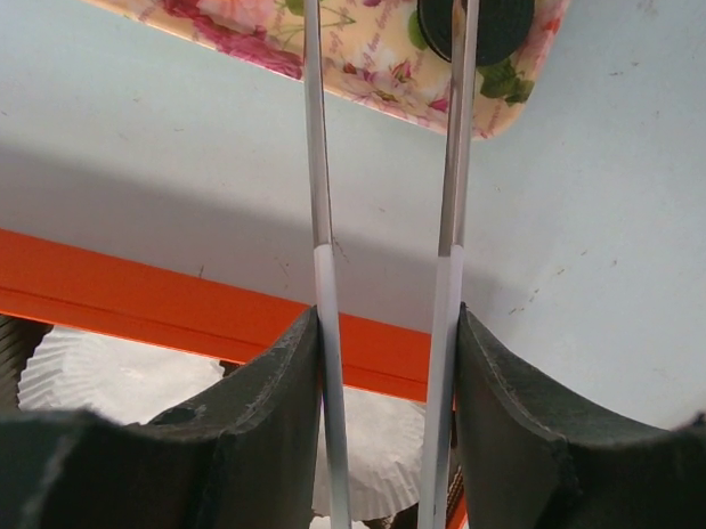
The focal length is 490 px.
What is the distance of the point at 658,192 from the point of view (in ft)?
0.755

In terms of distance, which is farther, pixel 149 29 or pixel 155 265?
pixel 155 265

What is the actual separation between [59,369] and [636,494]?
0.849 ft

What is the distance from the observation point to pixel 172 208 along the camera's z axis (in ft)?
0.748

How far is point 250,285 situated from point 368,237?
0.061 metres

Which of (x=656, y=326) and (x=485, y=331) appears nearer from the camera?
(x=485, y=331)

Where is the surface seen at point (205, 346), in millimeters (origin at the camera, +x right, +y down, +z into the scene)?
(-54, 30, 189)

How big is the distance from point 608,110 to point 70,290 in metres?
0.241

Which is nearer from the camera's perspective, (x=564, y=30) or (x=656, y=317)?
(x=564, y=30)

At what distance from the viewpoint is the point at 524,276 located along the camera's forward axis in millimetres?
243

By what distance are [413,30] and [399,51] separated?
0.033 ft

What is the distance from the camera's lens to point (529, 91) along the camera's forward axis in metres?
0.197

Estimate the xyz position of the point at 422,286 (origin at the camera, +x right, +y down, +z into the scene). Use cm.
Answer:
(3.5, 1.1, 24.4)

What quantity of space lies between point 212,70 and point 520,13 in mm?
127

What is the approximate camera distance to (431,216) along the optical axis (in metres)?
0.232

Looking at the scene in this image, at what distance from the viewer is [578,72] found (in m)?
0.211

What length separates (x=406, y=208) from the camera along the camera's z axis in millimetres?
230

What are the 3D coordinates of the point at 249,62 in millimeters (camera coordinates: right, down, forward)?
(-39, -78, 192)

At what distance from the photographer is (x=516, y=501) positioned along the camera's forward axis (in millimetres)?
65

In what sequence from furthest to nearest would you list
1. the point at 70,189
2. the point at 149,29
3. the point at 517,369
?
the point at 70,189 → the point at 149,29 → the point at 517,369

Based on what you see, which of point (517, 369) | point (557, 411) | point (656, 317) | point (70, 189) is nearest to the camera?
point (557, 411)

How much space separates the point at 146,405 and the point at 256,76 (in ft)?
0.550

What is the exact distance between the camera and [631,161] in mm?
225
